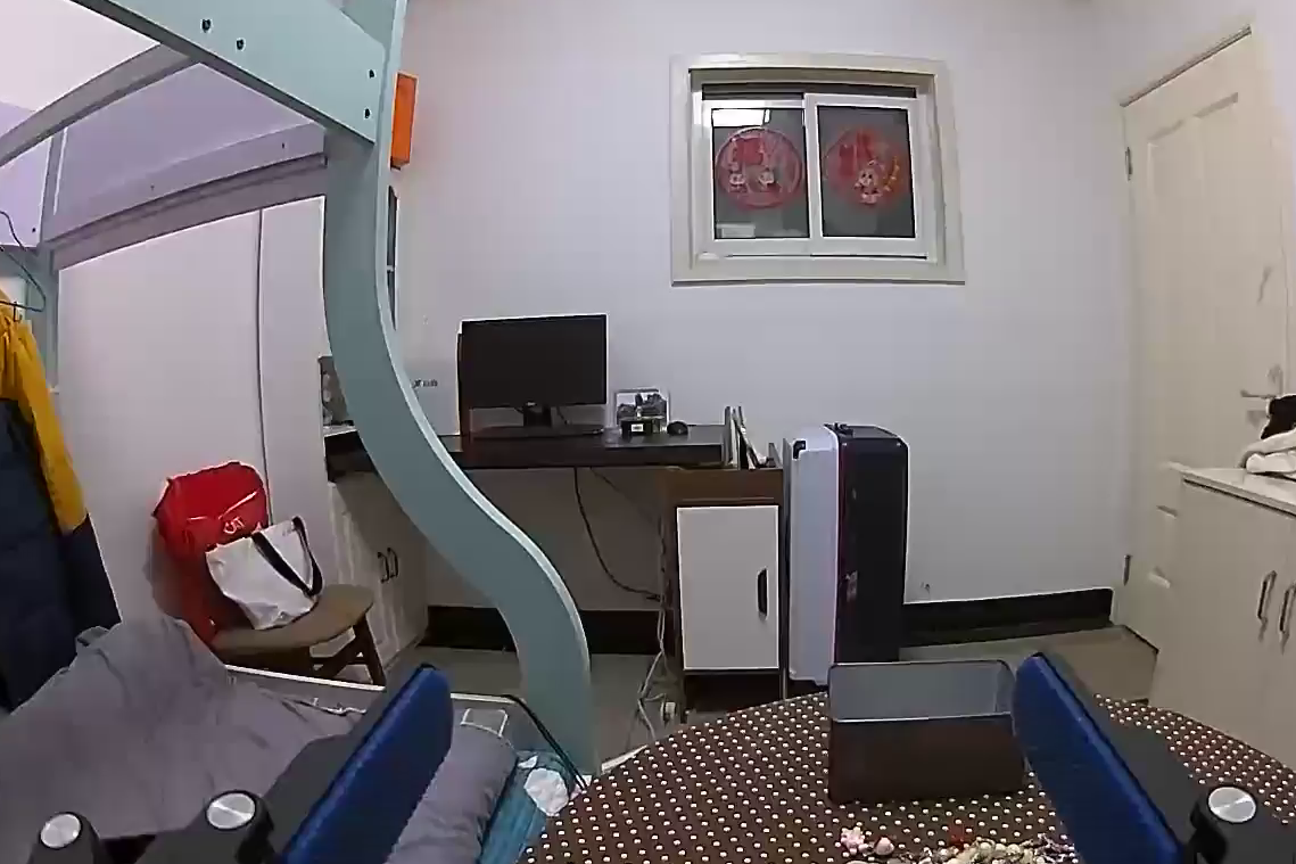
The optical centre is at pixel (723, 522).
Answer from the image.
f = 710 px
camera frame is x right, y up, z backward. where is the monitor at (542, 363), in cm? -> (-62.0, 32.9, -223.5)
